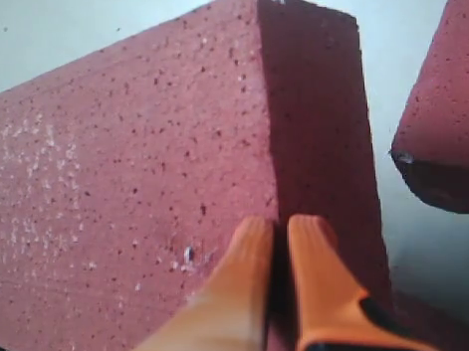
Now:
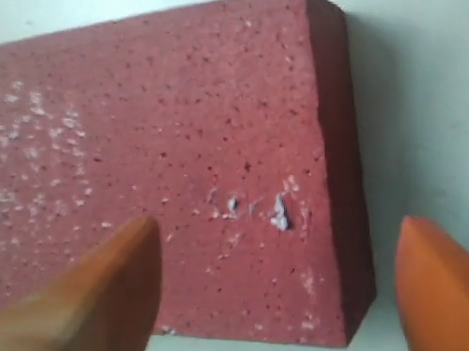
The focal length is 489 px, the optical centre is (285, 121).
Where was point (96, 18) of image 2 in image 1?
hidden
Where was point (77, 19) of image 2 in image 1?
hidden
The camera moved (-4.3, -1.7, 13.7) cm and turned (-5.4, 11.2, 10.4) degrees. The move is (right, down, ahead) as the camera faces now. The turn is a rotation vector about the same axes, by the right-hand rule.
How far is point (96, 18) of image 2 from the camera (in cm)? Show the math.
In image 1: hidden, so can't triangulate
Estimated depth ≈ 24.7 cm
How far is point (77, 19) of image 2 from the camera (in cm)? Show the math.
In image 1: hidden, so can't triangulate
Estimated depth ≈ 25.1 cm
